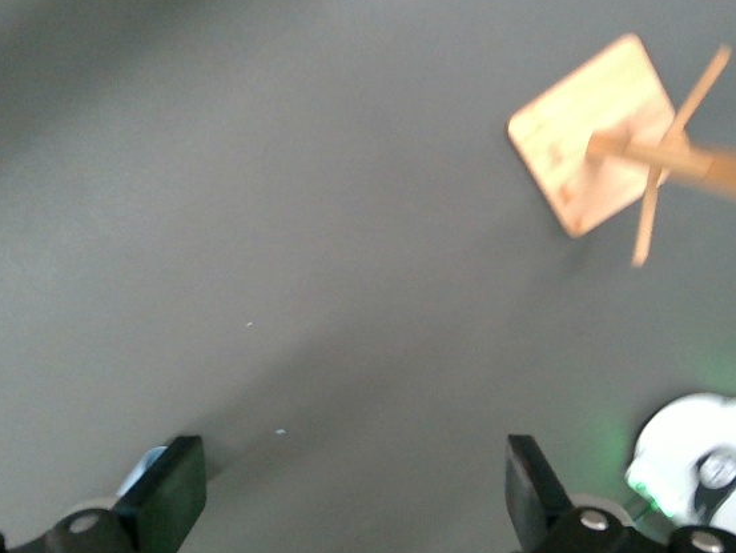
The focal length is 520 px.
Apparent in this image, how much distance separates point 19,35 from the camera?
1.731 ft

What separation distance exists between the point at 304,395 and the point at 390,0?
475mm

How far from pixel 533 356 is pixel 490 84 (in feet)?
1.12

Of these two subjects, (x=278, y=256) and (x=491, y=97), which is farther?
(x=278, y=256)

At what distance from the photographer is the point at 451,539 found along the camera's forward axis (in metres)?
0.76

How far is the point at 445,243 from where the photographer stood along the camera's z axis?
0.61 m

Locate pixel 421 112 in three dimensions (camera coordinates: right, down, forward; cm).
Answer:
(5.8, -17.9, 55.9)

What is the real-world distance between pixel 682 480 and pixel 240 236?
61.0 centimetres

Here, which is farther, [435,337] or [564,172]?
[435,337]

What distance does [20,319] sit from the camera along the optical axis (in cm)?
63.3

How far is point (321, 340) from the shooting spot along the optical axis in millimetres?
649

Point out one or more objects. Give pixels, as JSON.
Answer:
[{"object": "cup", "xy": [151, 461]}, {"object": "rack", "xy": [602, 149]}]

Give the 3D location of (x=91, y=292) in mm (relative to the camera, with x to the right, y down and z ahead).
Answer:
(-333, 19, 623)

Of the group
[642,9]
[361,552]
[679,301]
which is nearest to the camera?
[642,9]

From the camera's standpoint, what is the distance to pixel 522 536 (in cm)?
13.0

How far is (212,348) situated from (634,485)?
0.60m

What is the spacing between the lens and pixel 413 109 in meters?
0.56

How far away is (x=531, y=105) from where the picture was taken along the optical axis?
0.55 metres
